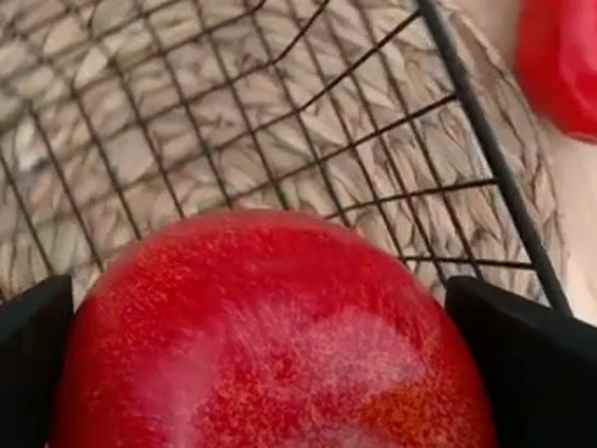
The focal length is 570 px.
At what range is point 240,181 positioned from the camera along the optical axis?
0.989ft

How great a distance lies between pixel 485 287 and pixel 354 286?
0.032 meters

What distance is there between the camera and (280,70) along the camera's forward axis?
300 mm

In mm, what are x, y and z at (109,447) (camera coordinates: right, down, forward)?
(-25, 30, 75)

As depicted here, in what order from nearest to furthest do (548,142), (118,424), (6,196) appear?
1. (118,424)
2. (6,196)
3. (548,142)

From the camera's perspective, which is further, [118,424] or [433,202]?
[433,202]

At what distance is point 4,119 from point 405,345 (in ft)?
0.904

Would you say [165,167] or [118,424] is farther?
[165,167]

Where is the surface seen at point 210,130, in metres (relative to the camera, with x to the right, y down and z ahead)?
(-0.047, -0.050, 0.299)

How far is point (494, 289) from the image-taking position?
10.5 cm

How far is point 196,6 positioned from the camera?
0.294m

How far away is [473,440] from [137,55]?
0.263m

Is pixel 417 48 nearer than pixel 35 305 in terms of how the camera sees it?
No

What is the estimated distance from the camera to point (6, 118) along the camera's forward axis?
0.938ft

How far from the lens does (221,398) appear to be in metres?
0.074

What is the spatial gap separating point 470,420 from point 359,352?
20 millimetres

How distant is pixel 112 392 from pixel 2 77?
0.876ft

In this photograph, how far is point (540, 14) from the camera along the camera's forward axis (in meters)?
0.284

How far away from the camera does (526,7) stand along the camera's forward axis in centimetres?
29.3

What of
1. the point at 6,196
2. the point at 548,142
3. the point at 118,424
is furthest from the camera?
the point at 548,142

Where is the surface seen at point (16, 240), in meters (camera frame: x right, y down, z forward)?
(-0.151, 0.009, 0.289)

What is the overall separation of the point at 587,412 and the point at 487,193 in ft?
0.792

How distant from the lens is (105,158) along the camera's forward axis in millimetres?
294
